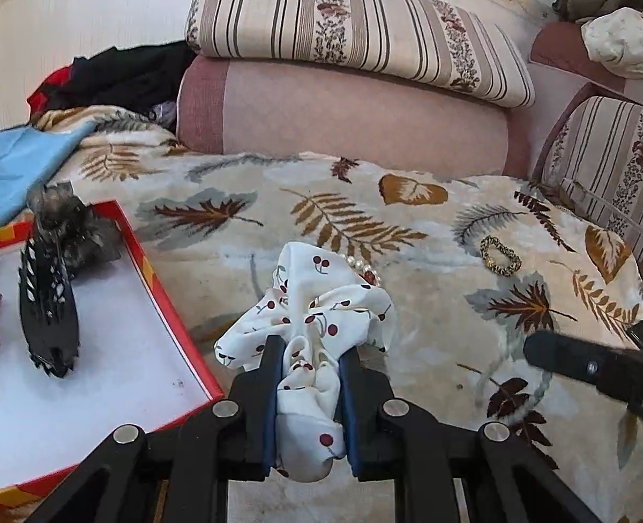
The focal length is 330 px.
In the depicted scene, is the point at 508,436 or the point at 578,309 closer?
the point at 508,436

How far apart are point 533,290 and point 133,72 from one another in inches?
33.29

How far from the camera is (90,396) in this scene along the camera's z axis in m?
0.151

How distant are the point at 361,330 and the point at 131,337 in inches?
6.73

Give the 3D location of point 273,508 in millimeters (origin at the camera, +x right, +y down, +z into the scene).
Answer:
(-23, 124, 130)

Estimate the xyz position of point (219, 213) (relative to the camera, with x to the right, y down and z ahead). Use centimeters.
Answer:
(-11.5, -5.5, 35.9)

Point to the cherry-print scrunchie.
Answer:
(314,314)

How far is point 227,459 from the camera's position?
0.065 metres

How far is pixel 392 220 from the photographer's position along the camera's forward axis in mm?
399

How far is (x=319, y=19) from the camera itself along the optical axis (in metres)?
0.473

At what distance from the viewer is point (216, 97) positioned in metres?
0.536

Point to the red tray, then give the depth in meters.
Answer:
[126, 338], 0.194 meters

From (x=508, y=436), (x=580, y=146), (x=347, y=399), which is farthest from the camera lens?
(x=580, y=146)

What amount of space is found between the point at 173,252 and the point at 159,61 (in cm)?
57.5

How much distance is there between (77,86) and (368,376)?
0.852m

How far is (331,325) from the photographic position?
0.360ft

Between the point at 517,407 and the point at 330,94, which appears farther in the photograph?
the point at 330,94

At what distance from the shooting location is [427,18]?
21.23 inches

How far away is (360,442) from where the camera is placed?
2.79 inches
